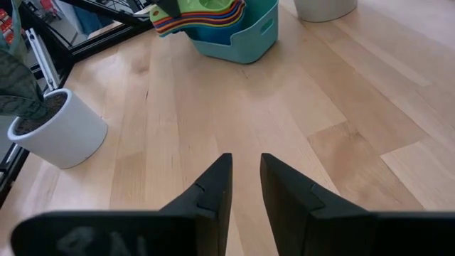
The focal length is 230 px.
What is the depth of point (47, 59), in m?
0.524
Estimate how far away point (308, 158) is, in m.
0.223
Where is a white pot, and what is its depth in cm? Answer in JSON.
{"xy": [60, 131], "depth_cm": 29.7}
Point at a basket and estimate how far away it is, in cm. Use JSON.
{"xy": [245, 35], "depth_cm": 31.8}
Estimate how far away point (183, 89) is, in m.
0.368
